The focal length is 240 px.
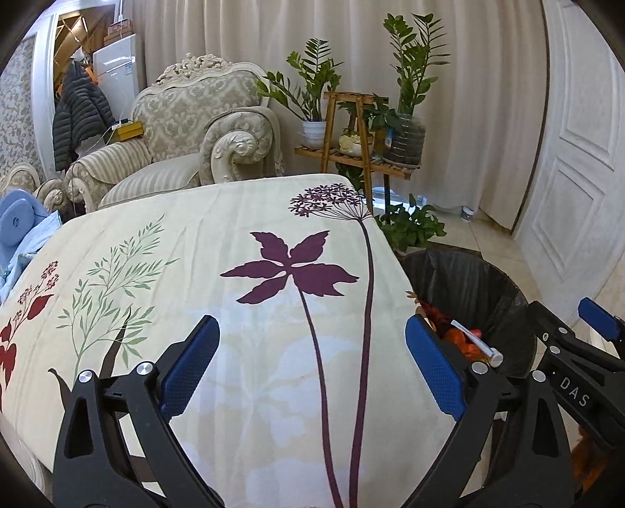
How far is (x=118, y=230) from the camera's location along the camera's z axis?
0.331m

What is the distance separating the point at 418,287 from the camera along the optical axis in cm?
36.9

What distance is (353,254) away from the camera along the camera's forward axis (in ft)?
0.847

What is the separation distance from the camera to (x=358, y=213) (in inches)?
12.96

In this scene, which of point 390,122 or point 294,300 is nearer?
point 294,300

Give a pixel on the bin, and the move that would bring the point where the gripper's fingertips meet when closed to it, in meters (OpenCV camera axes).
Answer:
[468, 273], offset (0.272, 0.003, 0.226)

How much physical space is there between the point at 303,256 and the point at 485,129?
1.614 m

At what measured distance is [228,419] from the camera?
5.10 inches

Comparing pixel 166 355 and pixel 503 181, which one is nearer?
pixel 166 355

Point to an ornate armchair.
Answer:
(187, 129)

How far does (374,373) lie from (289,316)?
8.5 centimetres

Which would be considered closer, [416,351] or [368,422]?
[416,351]

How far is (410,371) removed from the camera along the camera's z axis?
0.154m

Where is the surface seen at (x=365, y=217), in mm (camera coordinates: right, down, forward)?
(70, -48, 322)

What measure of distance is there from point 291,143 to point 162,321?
1.520m

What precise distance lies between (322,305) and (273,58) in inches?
68.83

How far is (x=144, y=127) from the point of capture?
1.250 metres

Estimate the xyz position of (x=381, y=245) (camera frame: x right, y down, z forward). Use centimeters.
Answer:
(7.9, -0.8, 27.4)

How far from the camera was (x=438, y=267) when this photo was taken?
0.367m

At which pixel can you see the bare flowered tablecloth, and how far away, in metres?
(234,273), 0.245 metres
